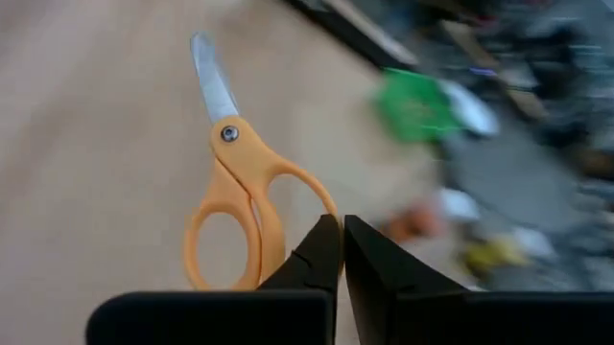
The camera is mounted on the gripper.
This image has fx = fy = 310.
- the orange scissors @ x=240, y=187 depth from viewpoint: 10.5 centimeters
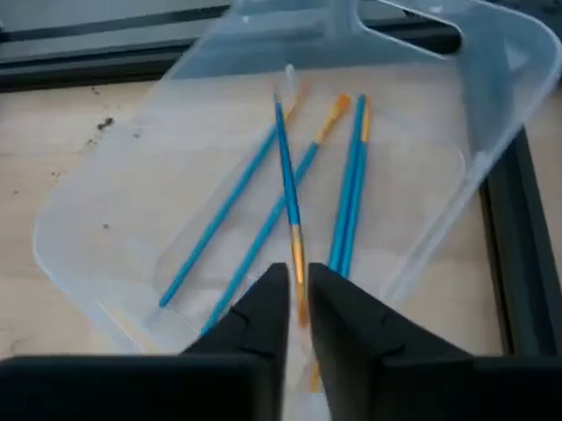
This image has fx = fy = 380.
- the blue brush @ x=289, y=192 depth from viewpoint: 22.8 centimeters
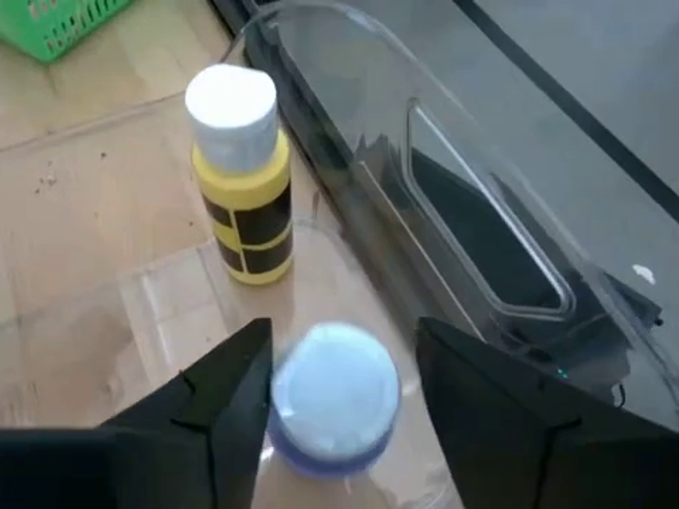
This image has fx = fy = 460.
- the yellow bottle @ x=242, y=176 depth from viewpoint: 14.5 centimeters
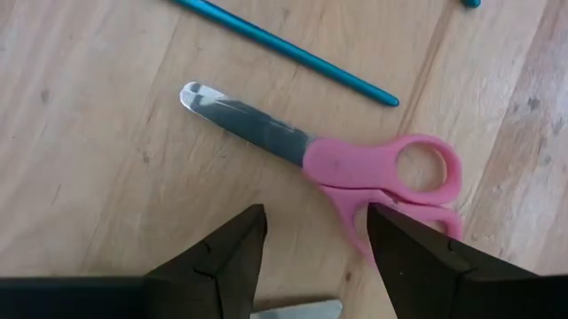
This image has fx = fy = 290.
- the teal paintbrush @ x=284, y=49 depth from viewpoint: 10.4 centimeters
